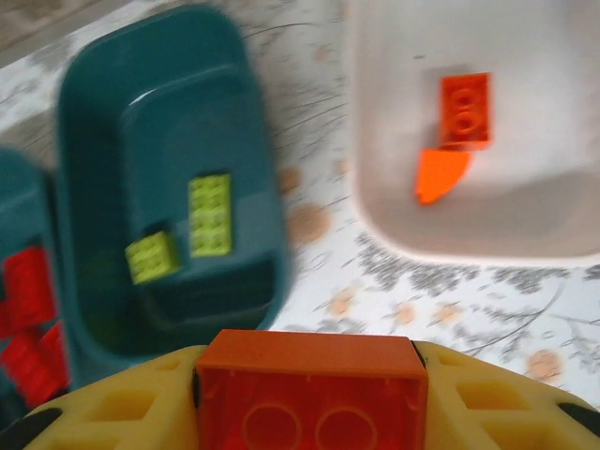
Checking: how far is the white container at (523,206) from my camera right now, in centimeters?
24.7 centimeters
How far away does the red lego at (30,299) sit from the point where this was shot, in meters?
0.319 meters
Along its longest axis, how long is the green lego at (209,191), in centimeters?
6.4 centimeters
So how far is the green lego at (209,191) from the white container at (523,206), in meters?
0.232 meters
